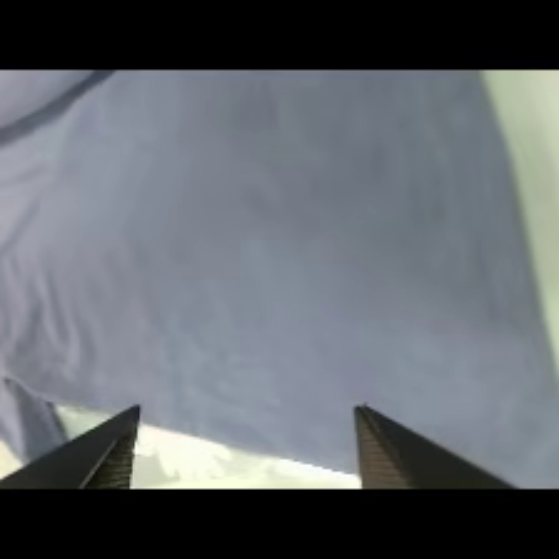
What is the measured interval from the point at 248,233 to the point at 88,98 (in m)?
0.12

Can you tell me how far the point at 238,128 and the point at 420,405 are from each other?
0.14m

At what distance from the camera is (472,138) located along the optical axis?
0.18m

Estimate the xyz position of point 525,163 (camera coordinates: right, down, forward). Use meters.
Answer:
(0.083, -0.043, 0.168)

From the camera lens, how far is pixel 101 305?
1.226ft

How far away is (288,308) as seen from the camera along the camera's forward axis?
25.7 centimetres

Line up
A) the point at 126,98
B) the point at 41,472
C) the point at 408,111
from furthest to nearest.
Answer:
the point at 126,98, the point at 408,111, the point at 41,472

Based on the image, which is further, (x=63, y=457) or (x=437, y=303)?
(x=437, y=303)

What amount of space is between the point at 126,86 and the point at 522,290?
7.95 inches

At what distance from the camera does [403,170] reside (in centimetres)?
19.6

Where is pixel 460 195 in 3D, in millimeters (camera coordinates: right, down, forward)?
(70, -37, 185)

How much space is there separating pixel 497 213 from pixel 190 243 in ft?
0.50

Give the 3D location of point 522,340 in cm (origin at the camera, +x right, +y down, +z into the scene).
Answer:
(9.2, 1.0, 18.8)

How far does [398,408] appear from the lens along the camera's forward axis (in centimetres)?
23.4

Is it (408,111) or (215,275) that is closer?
(408,111)

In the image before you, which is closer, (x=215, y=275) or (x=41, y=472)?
(x=41, y=472)

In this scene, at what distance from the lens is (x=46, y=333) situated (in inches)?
17.06

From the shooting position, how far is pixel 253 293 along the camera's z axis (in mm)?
269

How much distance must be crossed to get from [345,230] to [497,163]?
0.204 ft

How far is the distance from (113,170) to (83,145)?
0.03 m

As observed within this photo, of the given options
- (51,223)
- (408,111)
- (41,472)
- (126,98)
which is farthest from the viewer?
(51,223)

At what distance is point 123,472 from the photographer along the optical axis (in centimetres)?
17.5

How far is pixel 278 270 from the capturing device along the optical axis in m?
0.25
